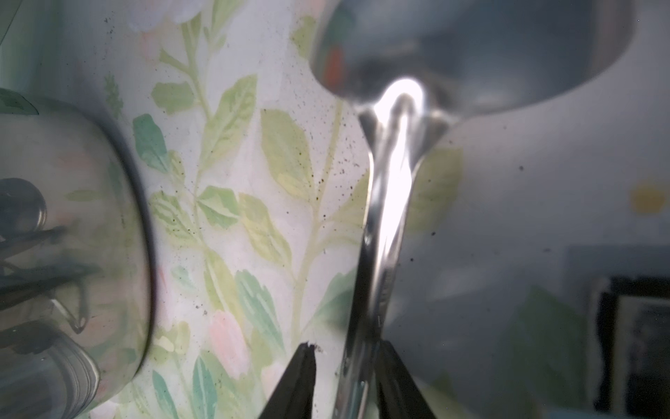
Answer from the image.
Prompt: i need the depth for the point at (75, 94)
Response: 21.7 cm.

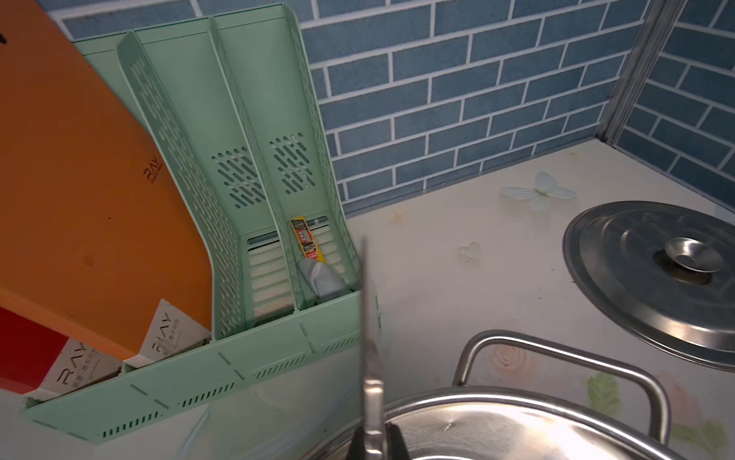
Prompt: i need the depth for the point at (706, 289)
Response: 33.6 cm.

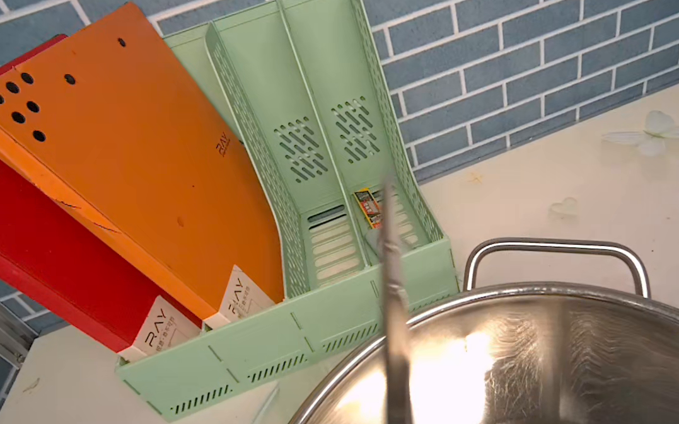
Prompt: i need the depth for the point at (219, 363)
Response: 43.4 cm.

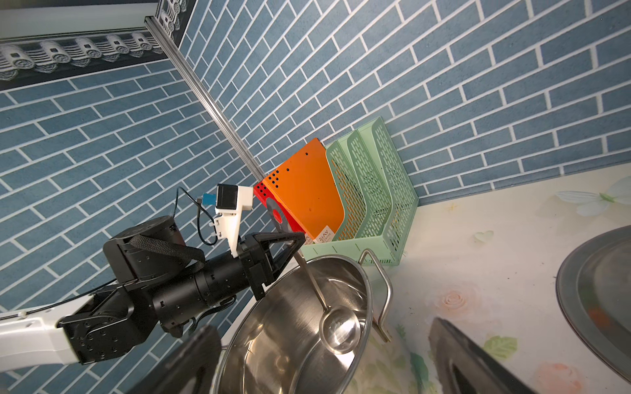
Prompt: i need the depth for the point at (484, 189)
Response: 58.7 cm.

